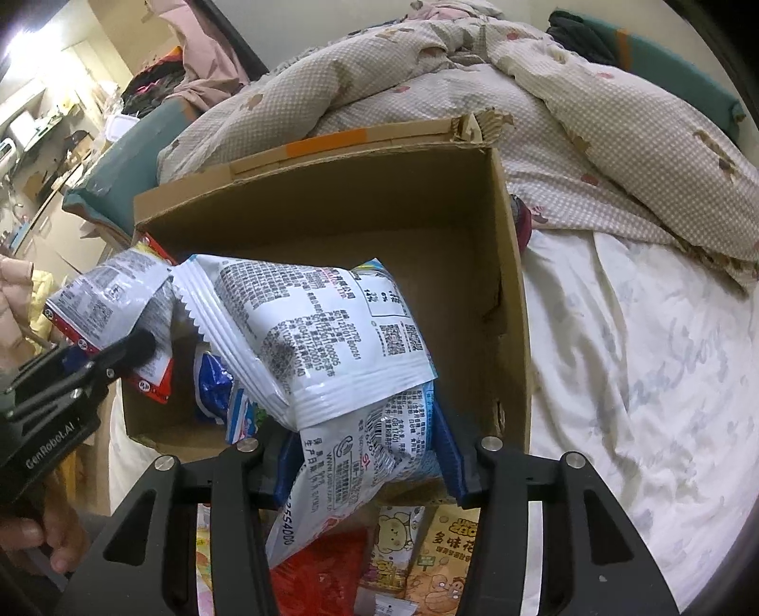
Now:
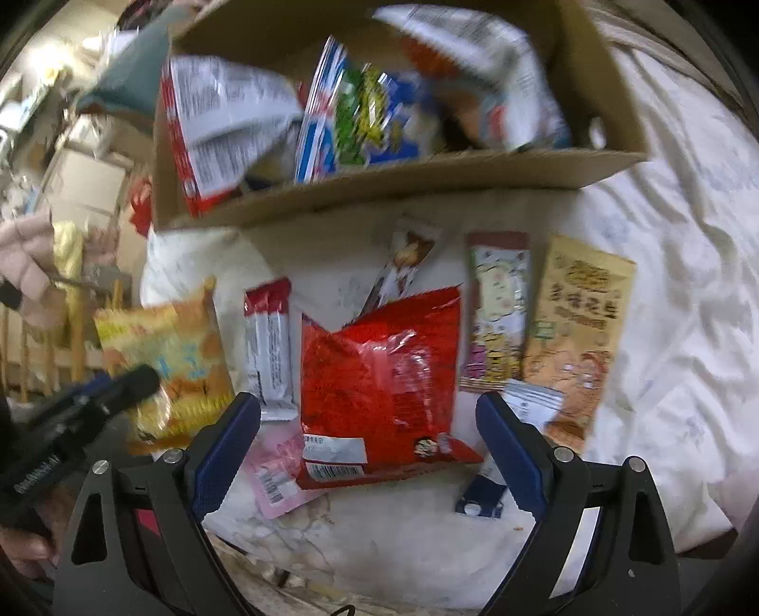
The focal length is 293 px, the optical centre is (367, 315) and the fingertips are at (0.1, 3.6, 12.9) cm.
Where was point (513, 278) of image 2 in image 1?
[406, 527]
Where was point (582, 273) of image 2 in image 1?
[463, 526]
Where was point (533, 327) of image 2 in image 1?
[417, 559]
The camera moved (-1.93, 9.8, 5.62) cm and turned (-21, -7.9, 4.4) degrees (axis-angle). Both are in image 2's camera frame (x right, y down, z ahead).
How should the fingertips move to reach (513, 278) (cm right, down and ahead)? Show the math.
In image 1: (406, 527)
Lens distortion: too large to triangulate
Depth: about 14.8 cm
Right of the camera: about 8.1 cm
Down from the camera: about -2.1 cm
Offset = (right, down, depth) - fingertips = (8.1, -2.1, 14.8) - (0.1, 3.6, 12.9) = (8.0, -5.7, 1.9) cm
If I closed now, would that point be between the fingertips? no
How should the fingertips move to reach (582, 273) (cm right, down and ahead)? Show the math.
In image 1: (463, 526)
Lens distortion: too large to triangulate
Depth: about 12.6 cm
Right of the camera: about 11.6 cm
Down from the camera: about -2.3 cm
Offset = (right, down, depth) - fingertips = (11.6, -2.3, 12.6) - (0.1, 3.6, 12.9) = (11.5, -5.9, -0.3) cm
If I closed now, would that point be between the fingertips? no
